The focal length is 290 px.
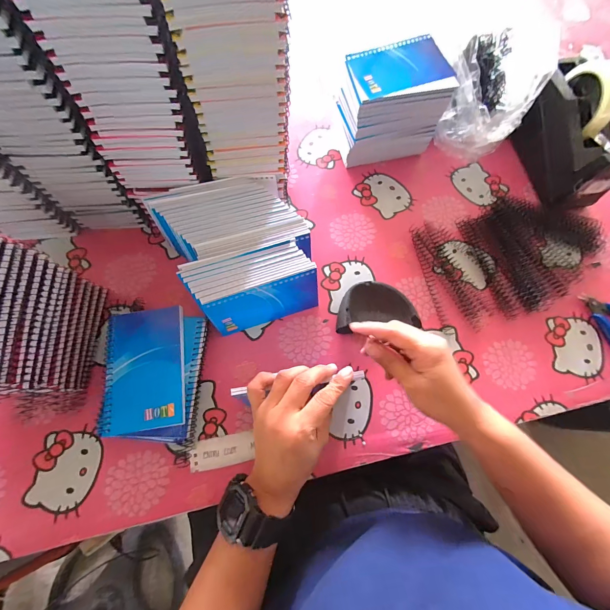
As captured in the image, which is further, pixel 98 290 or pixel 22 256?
pixel 98 290

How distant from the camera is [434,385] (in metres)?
0.262

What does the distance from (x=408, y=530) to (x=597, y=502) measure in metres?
0.165

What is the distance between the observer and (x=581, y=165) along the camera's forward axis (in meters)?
0.399

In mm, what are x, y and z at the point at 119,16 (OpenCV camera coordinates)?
(-136, -212, 215)

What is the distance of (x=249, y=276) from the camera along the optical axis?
0.319 meters

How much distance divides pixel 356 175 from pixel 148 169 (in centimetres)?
29.7

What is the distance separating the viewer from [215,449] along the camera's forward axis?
339mm

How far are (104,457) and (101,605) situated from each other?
3.020 feet

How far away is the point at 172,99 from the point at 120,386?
292mm

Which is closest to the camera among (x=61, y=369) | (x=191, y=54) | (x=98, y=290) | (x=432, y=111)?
(x=191, y=54)

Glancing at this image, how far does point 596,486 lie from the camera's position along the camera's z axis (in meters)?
1.085

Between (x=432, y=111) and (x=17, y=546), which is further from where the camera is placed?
(x=432, y=111)

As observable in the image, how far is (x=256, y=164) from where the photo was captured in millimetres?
355

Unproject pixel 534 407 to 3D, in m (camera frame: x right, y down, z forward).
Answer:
(0.283, 0.127, 0.361)

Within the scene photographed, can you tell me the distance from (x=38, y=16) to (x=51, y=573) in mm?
1440

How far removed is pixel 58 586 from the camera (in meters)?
0.919

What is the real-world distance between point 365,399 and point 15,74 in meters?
0.448

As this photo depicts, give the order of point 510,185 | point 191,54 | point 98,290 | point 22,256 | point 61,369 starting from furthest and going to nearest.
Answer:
point 510,185, point 98,290, point 61,369, point 22,256, point 191,54

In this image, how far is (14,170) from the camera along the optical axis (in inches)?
12.53

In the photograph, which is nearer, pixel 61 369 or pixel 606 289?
pixel 61 369

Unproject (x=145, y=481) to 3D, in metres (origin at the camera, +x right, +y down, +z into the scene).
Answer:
(-0.179, 0.197, 0.327)

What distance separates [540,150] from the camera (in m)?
0.446
